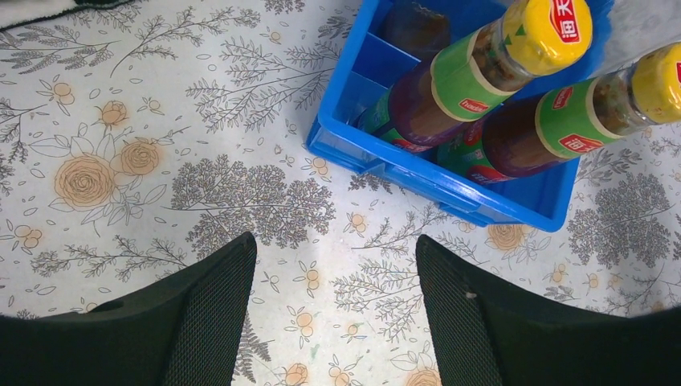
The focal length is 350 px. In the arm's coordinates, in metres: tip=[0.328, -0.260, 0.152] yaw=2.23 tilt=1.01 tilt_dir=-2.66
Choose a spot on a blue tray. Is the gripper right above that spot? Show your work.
Blue tray: at (531, 193)
Spot straight below the gripper: (293, 238)
Offset right in the image ~ 0.182 m
Offset up in the image ~ 0.036 m
Image right, in the arm's axes = (cos(yaw), sin(yaw)) = (cos(2.23), sin(2.23)) = (-0.612, 0.790)
Image up, in the arm's axes = (-sin(yaw), cos(yaw)) = (-0.790, -0.612)
Move = offset right * image right + offset up * image up = 0.182 * (-0.612, 0.790) + 0.036 * (-0.790, -0.612) = (-0.140, 0.122) m
Goal = tip + move = (0.328, -0.260) + (-0.140, 0.122) = (0.188, -0.138) m
Distance to move = sqrt((-0.140)**2 + 0.122**2) = 0.186 m
Lined up (within 0.02 m)? 0.186 >= 0.02, so no
